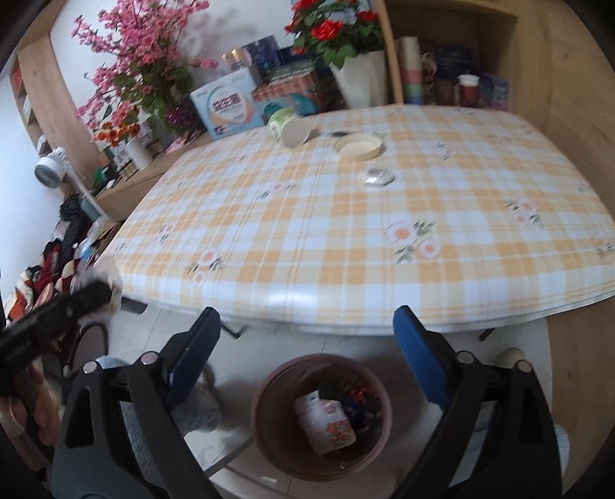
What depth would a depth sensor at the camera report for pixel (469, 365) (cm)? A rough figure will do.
Its depth is about 6 centimetres.

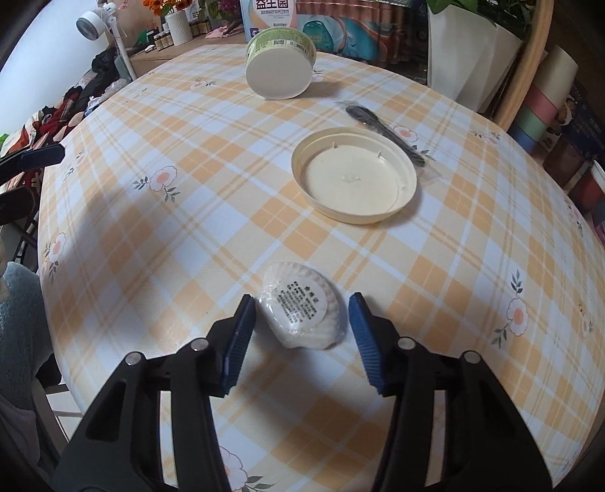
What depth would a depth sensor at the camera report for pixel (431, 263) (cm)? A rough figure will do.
Its depth is about 14 centimetres.

